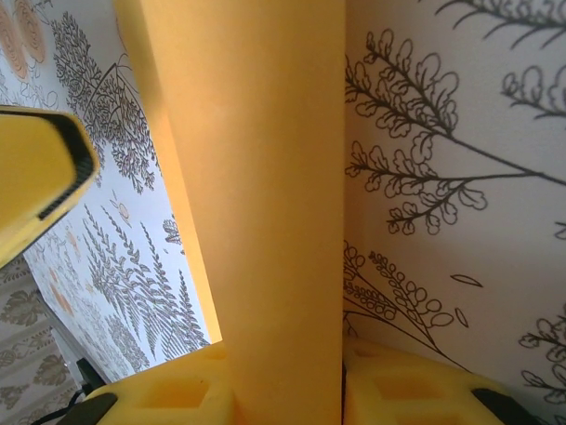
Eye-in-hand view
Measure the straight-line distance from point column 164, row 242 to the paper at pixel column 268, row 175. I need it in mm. 109 mm.
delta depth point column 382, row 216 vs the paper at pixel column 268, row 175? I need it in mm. 21 mm.
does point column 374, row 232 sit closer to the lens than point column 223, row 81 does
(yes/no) No.
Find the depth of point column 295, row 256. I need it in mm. 52 mm.
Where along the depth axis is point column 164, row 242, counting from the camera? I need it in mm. 145 mm.
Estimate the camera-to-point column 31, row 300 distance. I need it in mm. 628 mm.
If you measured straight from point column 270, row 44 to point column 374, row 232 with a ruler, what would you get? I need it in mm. 42 mm.
